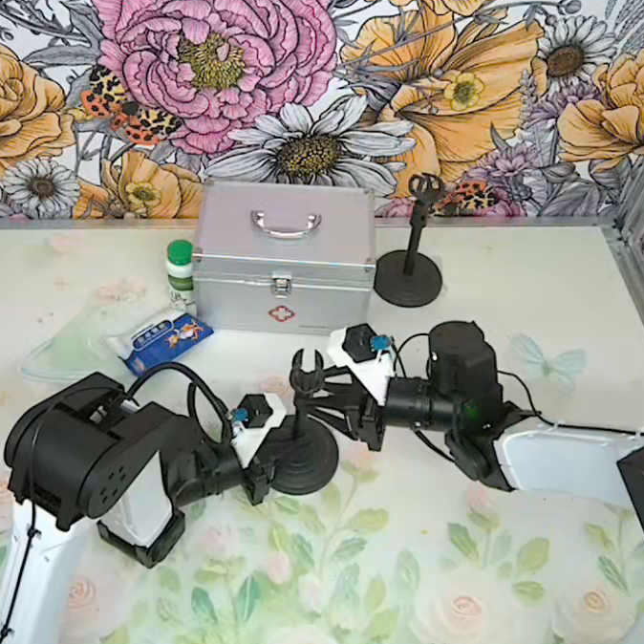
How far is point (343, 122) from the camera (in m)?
1.12
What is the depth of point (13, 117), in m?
1.11
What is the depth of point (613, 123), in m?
1.13
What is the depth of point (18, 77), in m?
1.06
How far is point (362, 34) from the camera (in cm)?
101.0
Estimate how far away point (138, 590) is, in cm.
85.8
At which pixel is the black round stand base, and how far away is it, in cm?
(390, 277), 115.7 cm
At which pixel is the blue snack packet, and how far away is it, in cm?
(159, 346), 105.1 cm
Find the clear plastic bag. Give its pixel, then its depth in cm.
(90, 346), 107.6 cm
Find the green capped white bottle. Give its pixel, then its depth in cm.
(178, 262), 105.6 cm
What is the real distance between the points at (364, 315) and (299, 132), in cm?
30.5
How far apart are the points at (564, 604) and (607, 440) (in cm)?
37.1
